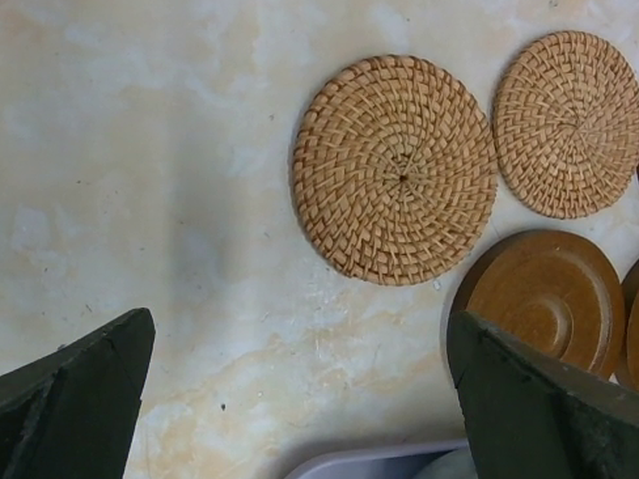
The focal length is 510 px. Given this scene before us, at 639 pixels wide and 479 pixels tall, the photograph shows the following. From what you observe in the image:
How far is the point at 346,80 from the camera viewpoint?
0.752 ft

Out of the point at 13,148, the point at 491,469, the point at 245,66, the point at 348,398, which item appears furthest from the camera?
the point at 348,398

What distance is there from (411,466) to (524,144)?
6.80 inches

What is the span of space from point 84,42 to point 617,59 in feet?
0.873

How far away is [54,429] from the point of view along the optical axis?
89 mm

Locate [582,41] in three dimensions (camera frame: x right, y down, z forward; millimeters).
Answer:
(136, -103, 274)

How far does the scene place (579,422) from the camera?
0.080 m

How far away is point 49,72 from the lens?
19.2 cm

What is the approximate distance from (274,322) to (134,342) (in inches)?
4.06

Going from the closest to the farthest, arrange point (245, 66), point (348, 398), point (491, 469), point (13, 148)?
point (491, 469)
point (13, 148)
point (245, 66)
point (348, 398)

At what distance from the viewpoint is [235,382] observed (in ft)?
0.741

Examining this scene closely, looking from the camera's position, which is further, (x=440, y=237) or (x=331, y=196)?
(x=440, y=237)

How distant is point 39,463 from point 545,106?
0.269 metres

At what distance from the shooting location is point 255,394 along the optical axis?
0.753ft

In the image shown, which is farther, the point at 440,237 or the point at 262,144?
the point at 440,237

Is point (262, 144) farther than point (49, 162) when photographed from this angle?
Yes

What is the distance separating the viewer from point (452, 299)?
10.34 inches

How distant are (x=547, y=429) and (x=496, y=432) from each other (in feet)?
0.081

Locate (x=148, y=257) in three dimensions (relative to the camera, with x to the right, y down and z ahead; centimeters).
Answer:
(-7.1, 0.7, 21.0)

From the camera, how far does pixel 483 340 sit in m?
0.121

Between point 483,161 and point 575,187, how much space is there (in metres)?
0.060

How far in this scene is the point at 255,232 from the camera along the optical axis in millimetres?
225

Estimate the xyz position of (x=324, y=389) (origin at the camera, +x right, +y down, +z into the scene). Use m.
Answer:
(0.002, 0.071, 0.241)
